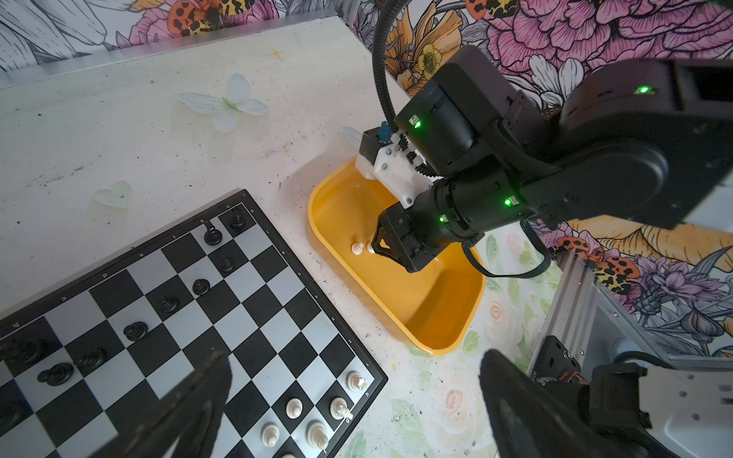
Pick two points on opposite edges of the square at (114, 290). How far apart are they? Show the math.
True size ≈ 3.1 cm
Opposite edges: (107, 279), (124, 306)
Size in pixels = √((124 − 107)² + (306 − 279)²) = 32 px
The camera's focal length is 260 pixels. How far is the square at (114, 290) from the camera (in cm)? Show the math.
Distance = focal length × true size / size in pixels = 260 × 3.1 / 32 = 25.2 cm
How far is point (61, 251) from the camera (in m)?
0.261
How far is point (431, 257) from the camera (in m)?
0.266
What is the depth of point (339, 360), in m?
0.297
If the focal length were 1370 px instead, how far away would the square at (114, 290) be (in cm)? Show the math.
Distance = focal length × true size / size in pixels = 1370 × 3.1 / 32 = 132.7 cm
